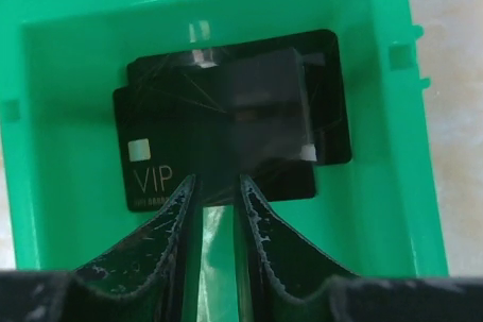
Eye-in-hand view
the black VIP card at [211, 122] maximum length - 7.3cm
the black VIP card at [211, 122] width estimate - 5.0cm
